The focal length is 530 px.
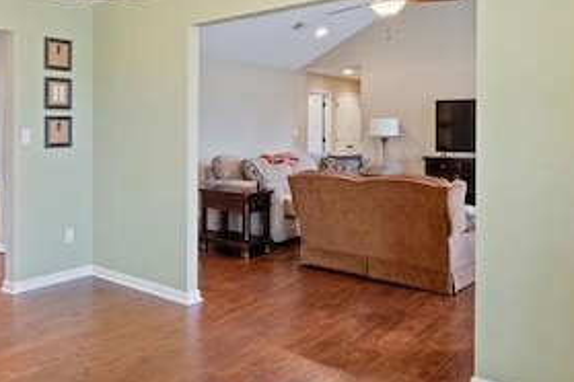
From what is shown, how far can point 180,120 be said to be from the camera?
399 cm

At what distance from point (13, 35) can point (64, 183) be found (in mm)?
1320

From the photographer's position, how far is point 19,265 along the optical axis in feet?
13.0

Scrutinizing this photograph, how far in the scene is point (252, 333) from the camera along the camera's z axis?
3.63 meters

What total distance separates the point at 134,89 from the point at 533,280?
2.91 metres

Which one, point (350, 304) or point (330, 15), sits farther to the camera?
point (330, 15)

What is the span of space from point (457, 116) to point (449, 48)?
108 cm

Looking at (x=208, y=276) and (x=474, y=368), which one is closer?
(x=474, y=368)

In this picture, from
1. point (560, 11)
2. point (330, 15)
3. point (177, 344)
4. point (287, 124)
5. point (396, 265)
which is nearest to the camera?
point (560, 11)

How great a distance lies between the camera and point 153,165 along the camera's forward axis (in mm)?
4160

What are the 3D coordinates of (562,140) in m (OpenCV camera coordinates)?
(1.18, -0.25, 2.84)

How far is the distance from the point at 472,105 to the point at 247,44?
11.7ft

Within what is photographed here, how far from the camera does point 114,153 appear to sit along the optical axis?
4367mm

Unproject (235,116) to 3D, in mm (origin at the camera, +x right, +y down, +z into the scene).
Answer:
(-874, -1214, 8531)

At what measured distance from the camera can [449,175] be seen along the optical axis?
29.9ft

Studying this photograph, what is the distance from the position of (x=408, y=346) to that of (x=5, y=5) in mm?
3665

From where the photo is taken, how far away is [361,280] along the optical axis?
16.8 feet

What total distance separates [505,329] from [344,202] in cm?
207

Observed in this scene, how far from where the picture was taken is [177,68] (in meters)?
3.94

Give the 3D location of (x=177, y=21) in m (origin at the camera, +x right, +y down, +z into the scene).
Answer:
(-0.83, -1.30, 3.90)

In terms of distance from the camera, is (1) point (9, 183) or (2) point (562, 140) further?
(1) point (9, 183)

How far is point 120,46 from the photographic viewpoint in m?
4.20

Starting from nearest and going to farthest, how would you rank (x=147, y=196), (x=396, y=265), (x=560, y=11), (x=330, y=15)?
(x=560, y=11) → (x=147, y=196) → (x=396, y=265) → (x=330, y=15)
